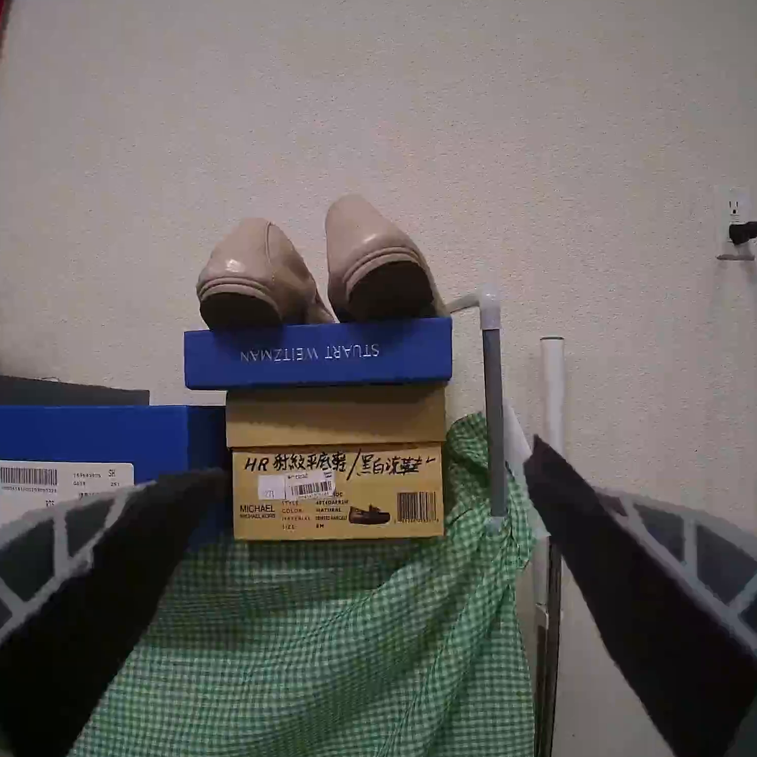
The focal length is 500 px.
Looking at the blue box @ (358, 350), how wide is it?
About 36 millimeters, judging by the image.
